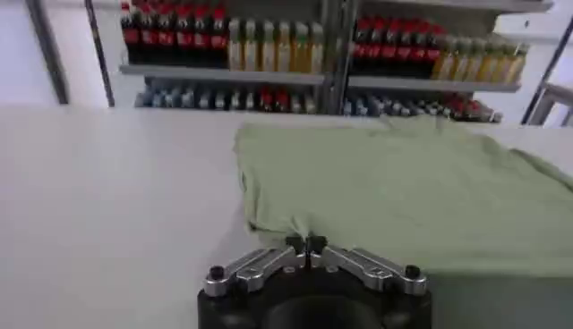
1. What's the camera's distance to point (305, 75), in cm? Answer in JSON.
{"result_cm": 132.0}
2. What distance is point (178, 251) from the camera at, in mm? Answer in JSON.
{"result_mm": 314}
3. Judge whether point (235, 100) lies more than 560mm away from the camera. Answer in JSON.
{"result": true}
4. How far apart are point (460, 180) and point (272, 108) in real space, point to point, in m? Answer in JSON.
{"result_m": 1.033}
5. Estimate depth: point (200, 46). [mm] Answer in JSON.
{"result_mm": 1244}
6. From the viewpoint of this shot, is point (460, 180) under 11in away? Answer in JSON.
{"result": false}
